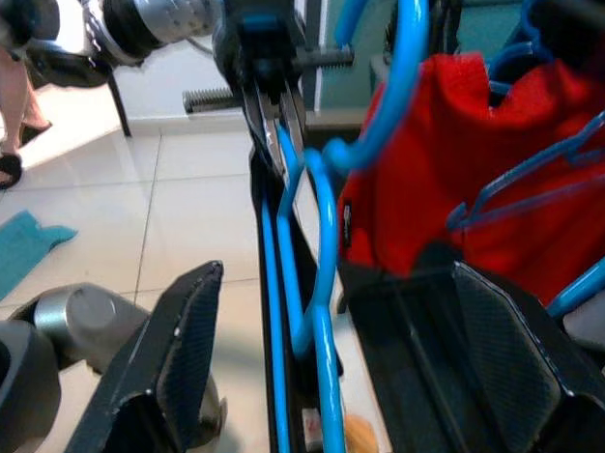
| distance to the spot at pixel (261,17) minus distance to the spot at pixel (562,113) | -225 mm. |
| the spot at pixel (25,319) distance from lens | 418 mm. |
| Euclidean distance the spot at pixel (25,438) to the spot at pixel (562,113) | 620 mm. |
